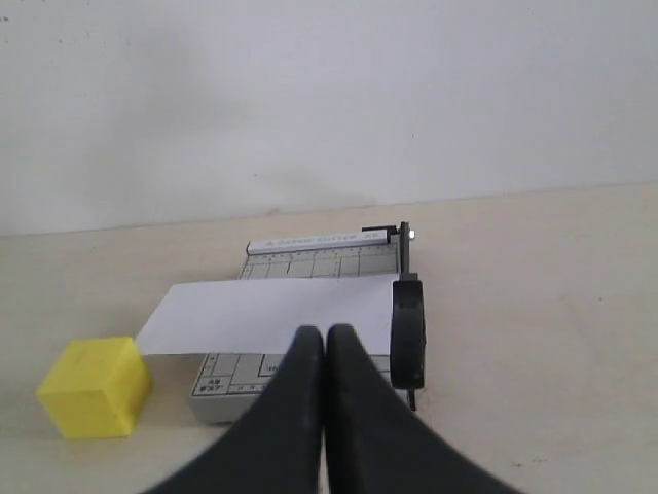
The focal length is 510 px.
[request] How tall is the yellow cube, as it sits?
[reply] I'd say 6.2 centimeters.
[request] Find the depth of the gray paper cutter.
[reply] Approximately 42.3 centimeters.
